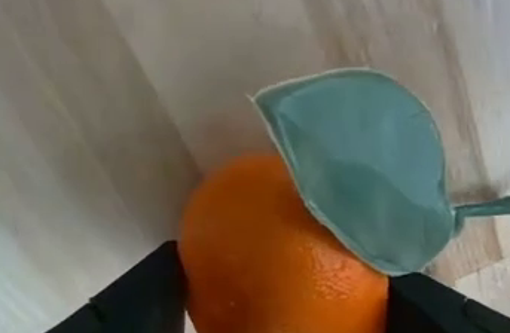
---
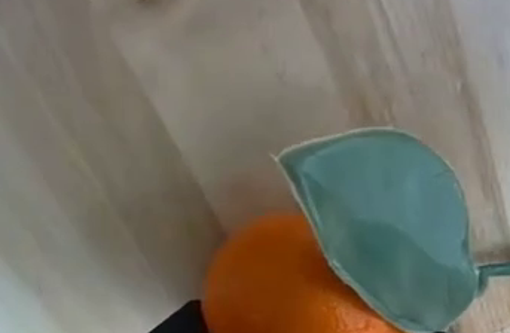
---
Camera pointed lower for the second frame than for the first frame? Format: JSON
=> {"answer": "no"}
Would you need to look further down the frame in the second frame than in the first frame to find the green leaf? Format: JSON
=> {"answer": "yes"}
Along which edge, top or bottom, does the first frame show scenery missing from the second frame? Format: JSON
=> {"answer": "bottom"}
